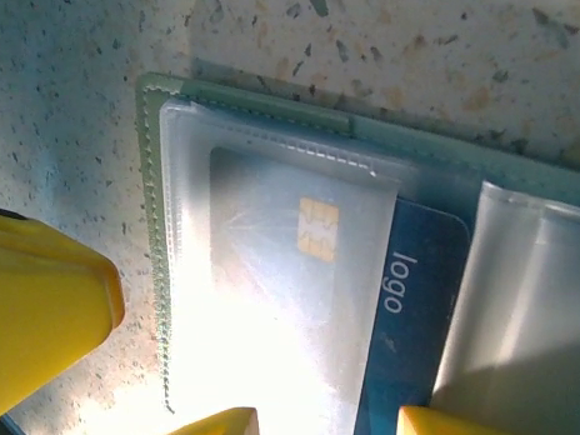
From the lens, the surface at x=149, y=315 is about 16.1 cm away.
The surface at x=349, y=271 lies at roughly 9.4 cm from the camera.
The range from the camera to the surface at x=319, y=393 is 10.8 cm.
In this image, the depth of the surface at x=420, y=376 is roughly 8.8 cm.
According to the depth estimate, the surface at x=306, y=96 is 9.6 cm from the camera.
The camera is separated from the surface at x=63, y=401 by 24.4 cm.
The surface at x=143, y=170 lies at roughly 14.0 cm from the camera.
